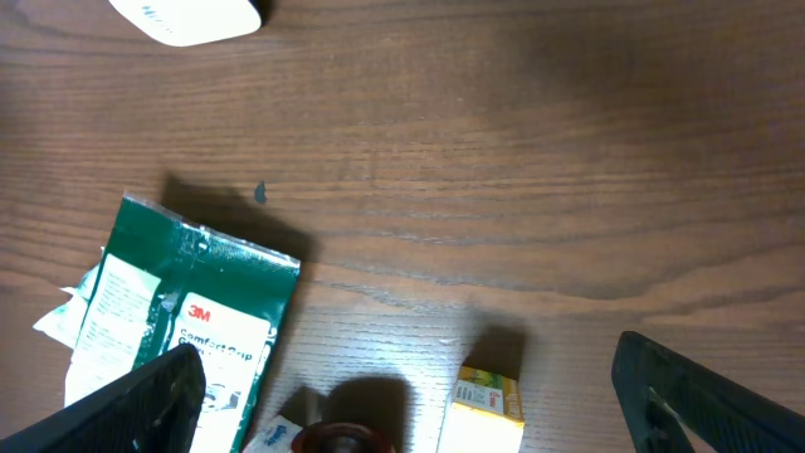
> Is the white bottle near (x=183, y=23) left or right of the gripper, and by how much?
0.152 metres left
> how far do I still have to push forward to be even with the white bottle near (x=183, y=23)
0.241 metres
> I'm aiming for the packet near (x=194, y=288): left or right from here?
left
> Tell me the along-axis distance from the gripper's tips to the packet near (x=194, y=288).
0.152 metres
